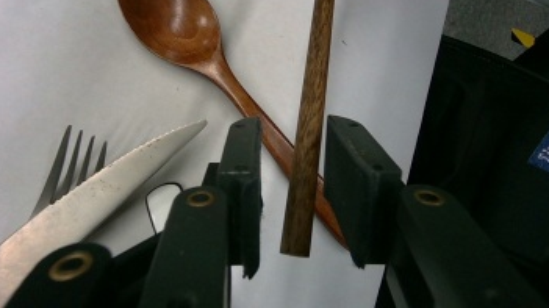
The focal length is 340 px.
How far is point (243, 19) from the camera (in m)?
0.192
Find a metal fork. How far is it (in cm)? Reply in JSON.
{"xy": [52, 194], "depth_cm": 15.1}
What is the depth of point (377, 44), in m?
0.201
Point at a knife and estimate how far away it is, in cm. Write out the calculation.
Location: (66, 221)
Edge pixels: (69, 192), (97, 226)
Size in pixels = sqrt((97 - 69)^2 + (226 - 192)^2) = 44 px
Actual size: about 1.8 cm
Distance from the camera = focal length * actual size / size in pixels = 340 * 1.8 / 44 = 13.9 cm
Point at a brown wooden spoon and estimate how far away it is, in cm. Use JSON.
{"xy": [169, 14], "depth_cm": 16.8}
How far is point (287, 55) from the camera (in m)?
0.190
